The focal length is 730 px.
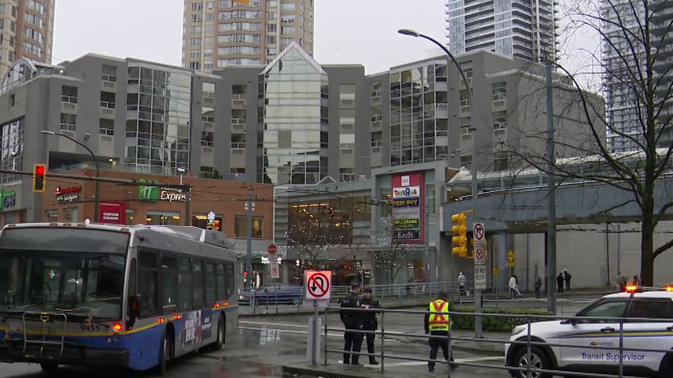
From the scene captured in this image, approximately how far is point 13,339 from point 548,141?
12.3 meters

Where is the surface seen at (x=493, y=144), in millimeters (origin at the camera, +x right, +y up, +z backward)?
(3846, 1092, -17918)

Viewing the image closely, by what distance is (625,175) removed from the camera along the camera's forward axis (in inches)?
833

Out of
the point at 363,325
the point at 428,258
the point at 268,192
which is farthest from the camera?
the point at 268,192

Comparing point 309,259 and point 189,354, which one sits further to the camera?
point 309,259

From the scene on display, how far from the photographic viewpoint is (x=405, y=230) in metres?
55.1

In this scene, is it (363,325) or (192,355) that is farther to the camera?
(192,355)

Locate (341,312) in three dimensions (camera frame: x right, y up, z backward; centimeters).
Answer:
(10, -258, -1518)

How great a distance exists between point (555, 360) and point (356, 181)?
50832 mm

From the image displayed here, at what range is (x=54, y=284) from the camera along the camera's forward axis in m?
12.5

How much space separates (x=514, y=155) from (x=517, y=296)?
100 feet

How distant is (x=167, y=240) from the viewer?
586 inches

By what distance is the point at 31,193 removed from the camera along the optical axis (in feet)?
207

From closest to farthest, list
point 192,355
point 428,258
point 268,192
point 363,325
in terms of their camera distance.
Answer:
point 363,325
point 192,355
point 428,258
point 268,192

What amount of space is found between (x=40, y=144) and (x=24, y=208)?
590 centimetres

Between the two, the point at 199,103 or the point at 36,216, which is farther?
the point at 199,103

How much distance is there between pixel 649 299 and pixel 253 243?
54.9 meters

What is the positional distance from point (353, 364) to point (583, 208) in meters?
22.0

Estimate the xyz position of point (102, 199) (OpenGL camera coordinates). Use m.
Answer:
(-18.82, -0.87, -58.49)

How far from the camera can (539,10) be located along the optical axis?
65.0ft

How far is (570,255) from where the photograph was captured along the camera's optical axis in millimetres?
57673

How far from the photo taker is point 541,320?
1184 centimetres

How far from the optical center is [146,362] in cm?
1320
